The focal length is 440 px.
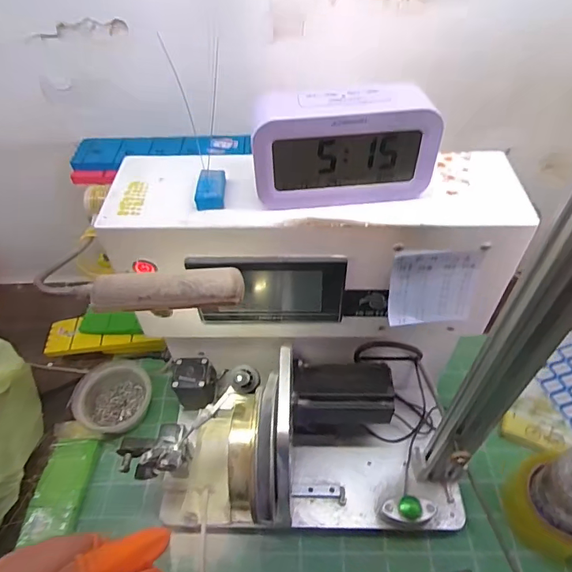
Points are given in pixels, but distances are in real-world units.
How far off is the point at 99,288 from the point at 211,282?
0.226ft

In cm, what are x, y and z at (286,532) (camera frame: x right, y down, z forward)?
(0.1, 28.8, 51.3)

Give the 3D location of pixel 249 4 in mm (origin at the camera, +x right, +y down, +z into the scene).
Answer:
(-39, -301, 470)

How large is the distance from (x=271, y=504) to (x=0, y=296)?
66.0 cm

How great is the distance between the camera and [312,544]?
0.505 metres

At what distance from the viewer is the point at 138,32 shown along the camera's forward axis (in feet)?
1.632

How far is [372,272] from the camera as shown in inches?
14.81

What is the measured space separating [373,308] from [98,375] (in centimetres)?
41.1

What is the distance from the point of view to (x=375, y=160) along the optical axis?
1.080 ft

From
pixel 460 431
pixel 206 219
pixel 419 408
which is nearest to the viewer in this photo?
pixel 206 219

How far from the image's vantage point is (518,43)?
1.566 feet

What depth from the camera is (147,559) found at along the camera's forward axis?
0.247 m

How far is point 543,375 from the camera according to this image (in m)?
0.612

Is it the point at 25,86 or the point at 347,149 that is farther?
the point at 25,86

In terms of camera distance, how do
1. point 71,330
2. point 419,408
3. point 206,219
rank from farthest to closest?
point 71,330 > point 419,408 > point 206,219

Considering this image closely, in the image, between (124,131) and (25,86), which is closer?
(124,131)

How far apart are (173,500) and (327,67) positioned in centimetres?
54.1

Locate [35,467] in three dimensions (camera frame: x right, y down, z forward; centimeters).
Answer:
(-31.9, 23.1, 55.9)

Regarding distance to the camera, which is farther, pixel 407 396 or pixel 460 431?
pixel 407 396

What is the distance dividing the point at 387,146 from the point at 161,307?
0.197 meters

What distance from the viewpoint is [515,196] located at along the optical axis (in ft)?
1.164

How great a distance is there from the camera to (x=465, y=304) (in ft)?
1.289

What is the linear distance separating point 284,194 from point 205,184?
0.213ft
